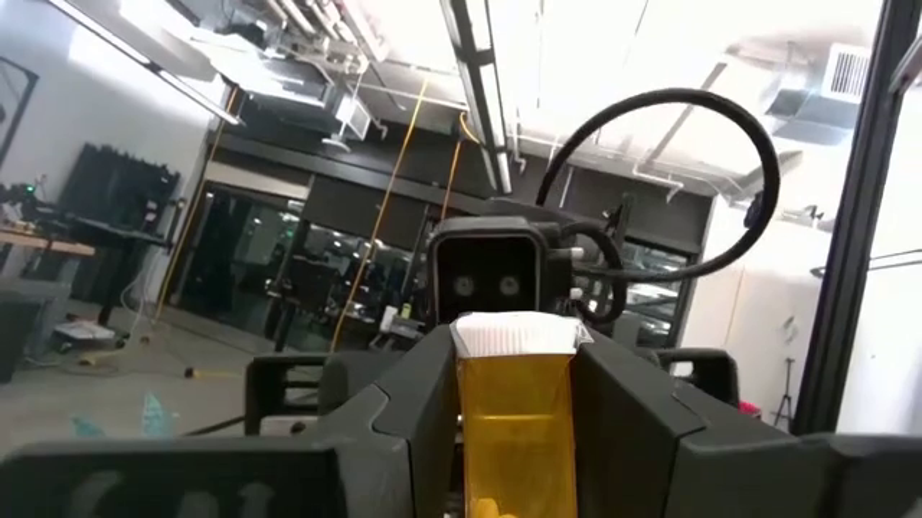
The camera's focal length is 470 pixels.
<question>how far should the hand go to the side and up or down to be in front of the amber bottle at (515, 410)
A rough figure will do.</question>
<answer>0 mm to the right and 5 mm down</answer>
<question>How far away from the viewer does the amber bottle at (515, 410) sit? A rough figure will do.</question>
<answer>94 mm</answer>
